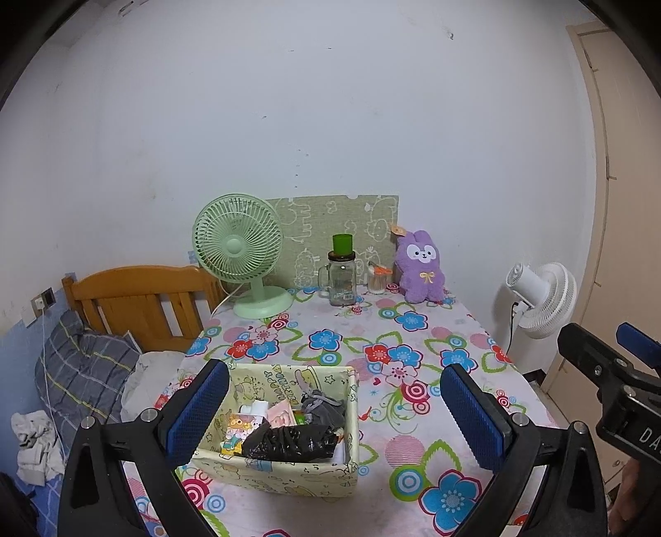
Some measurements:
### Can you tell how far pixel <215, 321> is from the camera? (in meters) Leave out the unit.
0.632

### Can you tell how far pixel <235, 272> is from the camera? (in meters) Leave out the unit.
0.555

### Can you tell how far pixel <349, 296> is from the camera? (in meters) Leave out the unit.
0.678

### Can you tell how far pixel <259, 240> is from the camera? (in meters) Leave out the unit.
0.527

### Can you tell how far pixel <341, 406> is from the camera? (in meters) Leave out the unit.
0.303

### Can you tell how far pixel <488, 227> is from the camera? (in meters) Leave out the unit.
0.752

